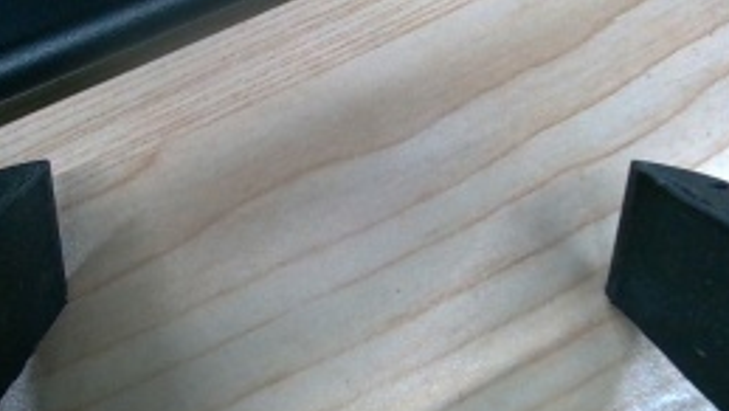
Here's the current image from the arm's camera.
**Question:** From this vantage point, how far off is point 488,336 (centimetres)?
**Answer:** The depth is 12.8cm.

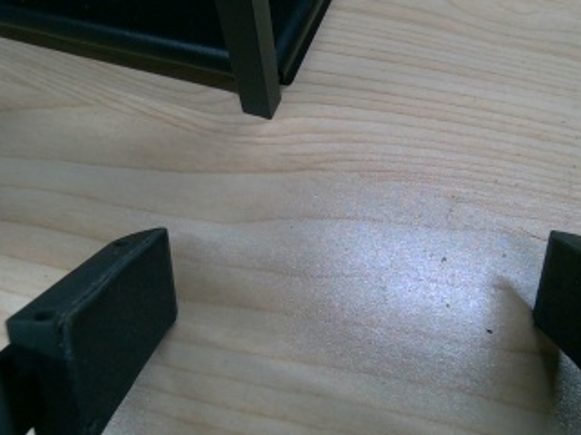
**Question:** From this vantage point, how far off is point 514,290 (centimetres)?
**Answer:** The depth is 12.3cm.

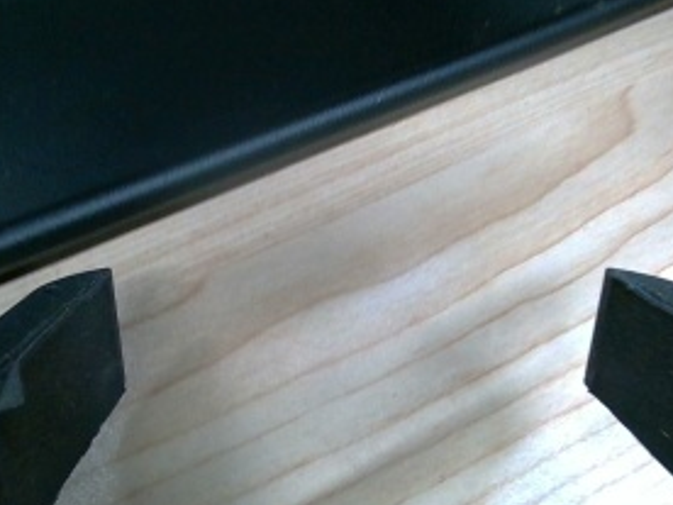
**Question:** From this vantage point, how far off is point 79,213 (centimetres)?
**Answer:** The depth is 13.6cm.

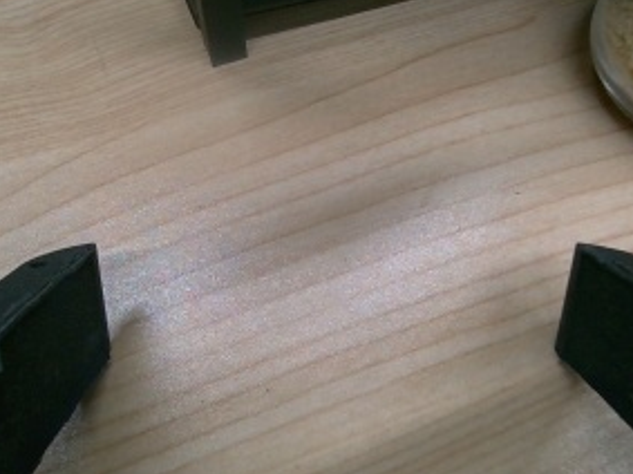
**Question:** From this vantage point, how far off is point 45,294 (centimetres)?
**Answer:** The depth is 7.4cm.

